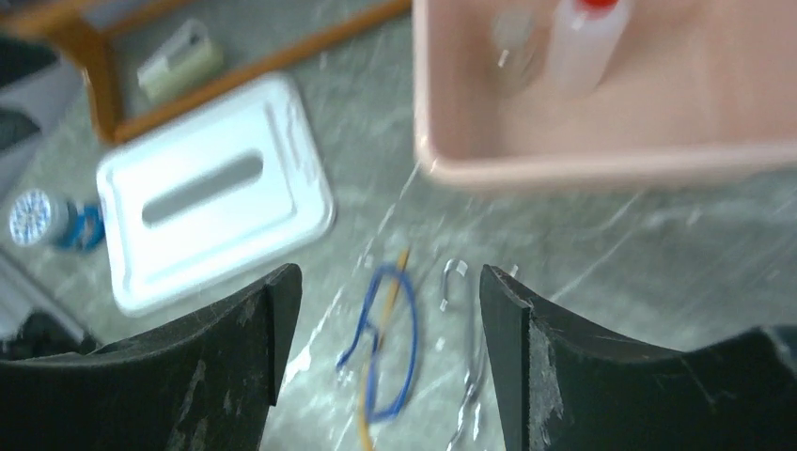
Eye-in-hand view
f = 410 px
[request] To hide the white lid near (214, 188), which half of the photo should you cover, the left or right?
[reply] left
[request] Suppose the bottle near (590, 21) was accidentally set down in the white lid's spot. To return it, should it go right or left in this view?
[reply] right
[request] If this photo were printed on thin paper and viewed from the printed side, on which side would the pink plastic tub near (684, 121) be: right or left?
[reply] right
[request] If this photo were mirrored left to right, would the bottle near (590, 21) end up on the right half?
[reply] no
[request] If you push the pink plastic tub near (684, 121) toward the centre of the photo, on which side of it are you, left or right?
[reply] right
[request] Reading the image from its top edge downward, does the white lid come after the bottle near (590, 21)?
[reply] yes
